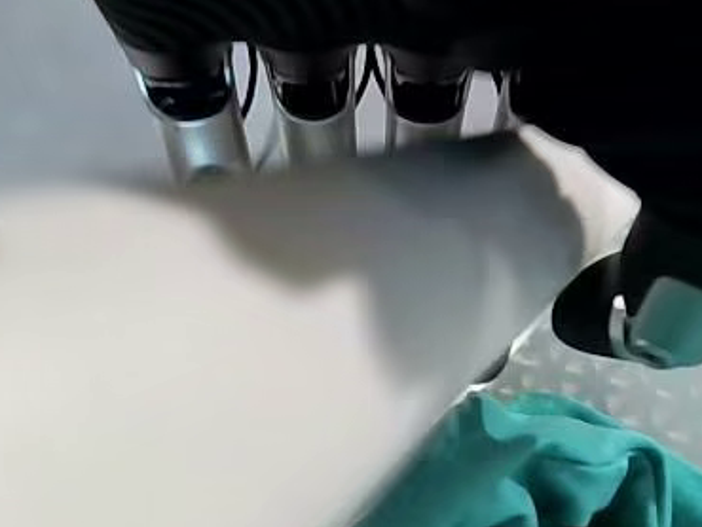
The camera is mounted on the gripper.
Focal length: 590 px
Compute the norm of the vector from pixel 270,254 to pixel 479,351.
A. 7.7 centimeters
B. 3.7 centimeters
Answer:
B
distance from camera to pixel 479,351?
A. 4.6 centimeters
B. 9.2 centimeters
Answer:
B
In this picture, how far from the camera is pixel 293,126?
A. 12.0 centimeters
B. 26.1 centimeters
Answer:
A
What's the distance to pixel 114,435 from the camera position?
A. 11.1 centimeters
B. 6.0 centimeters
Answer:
B
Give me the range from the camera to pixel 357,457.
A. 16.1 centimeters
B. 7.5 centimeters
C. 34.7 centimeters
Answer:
B
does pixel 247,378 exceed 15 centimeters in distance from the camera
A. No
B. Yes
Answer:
A
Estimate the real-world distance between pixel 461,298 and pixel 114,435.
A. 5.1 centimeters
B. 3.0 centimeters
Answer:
A
